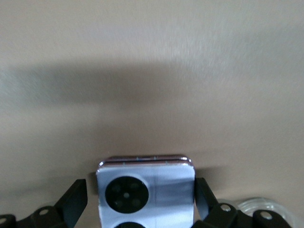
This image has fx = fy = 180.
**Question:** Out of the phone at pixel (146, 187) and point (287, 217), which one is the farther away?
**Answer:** That's point (287, 217).

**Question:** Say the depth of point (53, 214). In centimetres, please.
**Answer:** Roughly 10.1 centimetres.

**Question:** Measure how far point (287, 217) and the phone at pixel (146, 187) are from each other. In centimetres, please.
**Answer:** About 13.5 centimetres apart.

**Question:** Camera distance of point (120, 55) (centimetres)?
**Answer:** Point (120, 55) sits about 13.0 centimetres away.

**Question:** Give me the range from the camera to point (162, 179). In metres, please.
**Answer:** I'd estimate 0.142 metres.

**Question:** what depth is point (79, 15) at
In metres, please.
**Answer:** 0.124 metres.

